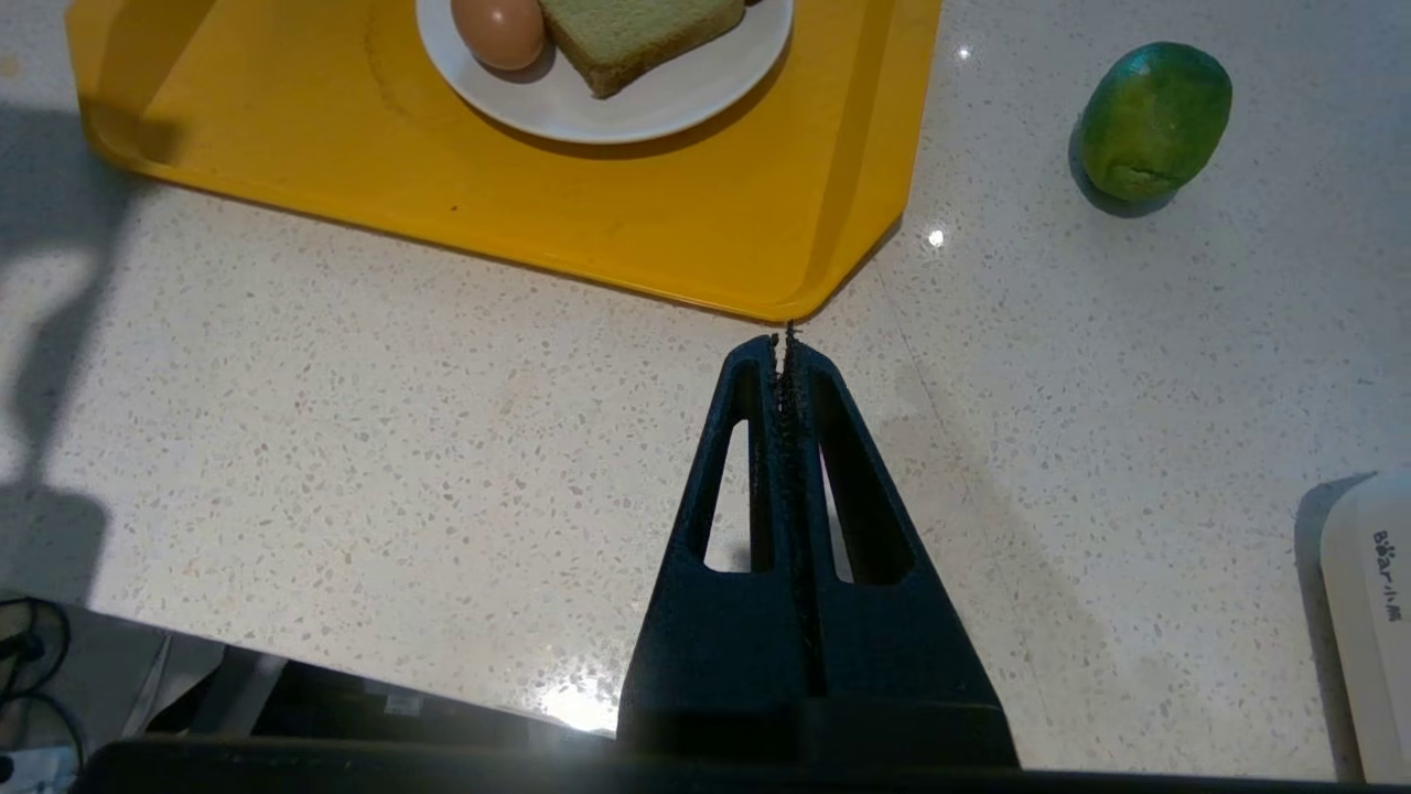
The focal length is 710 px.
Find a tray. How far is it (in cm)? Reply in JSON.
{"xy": [277, 103], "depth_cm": 37.4}
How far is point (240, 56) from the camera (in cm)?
38.3
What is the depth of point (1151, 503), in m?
0.319
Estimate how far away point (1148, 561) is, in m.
0.310
